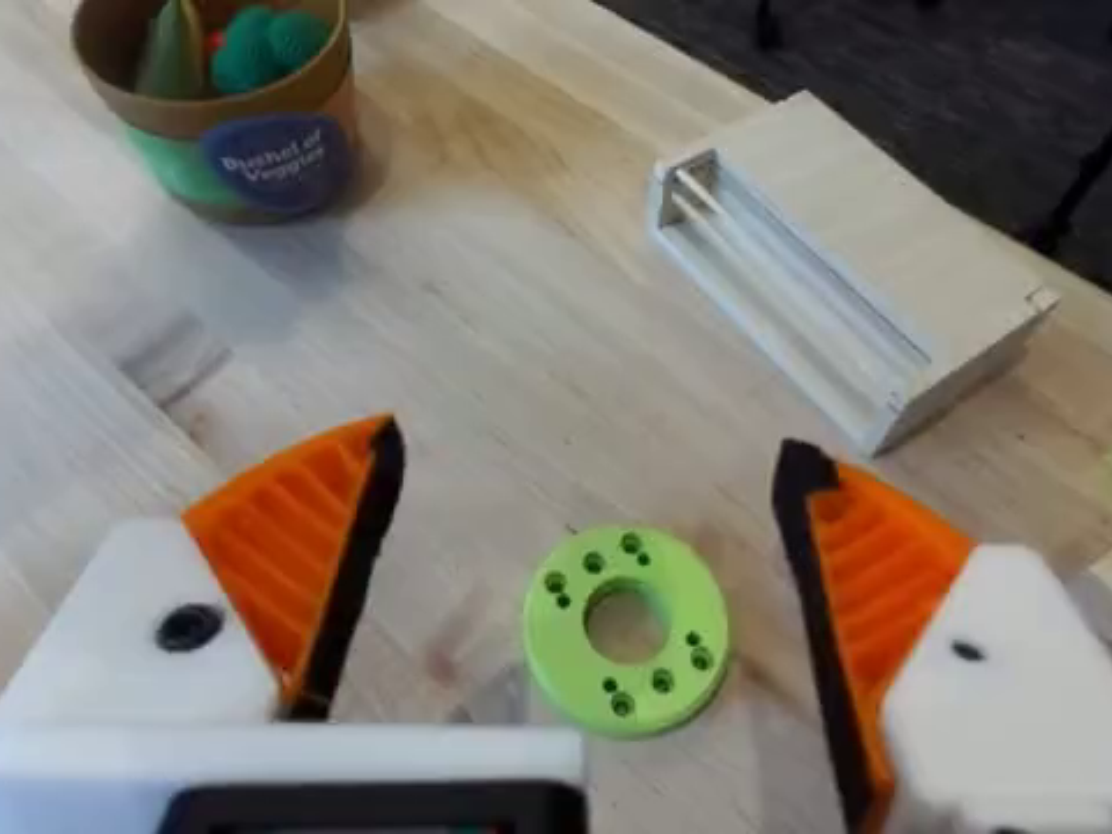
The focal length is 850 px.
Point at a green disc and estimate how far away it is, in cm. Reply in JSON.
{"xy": [631, 698], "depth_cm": 34.2}
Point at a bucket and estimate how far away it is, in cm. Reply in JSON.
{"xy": [249, 154], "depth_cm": 43.1}
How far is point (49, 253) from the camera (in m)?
0.476
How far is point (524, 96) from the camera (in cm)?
55.6
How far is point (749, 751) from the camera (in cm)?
35.0
